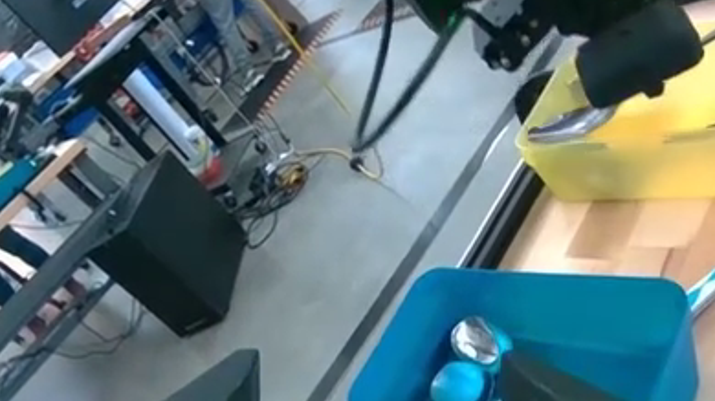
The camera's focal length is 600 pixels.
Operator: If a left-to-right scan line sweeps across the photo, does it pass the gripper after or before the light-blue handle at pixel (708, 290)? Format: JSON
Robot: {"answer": "before"}
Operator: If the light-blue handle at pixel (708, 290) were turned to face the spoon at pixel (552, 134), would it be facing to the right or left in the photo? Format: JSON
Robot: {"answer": "left"}
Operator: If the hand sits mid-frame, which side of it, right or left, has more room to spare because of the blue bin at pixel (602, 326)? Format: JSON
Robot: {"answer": "left"}
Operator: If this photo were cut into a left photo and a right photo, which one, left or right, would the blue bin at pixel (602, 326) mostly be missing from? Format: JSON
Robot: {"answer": "left"}
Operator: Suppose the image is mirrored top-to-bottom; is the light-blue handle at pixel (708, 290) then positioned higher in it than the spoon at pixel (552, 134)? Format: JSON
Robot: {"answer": "yes"}
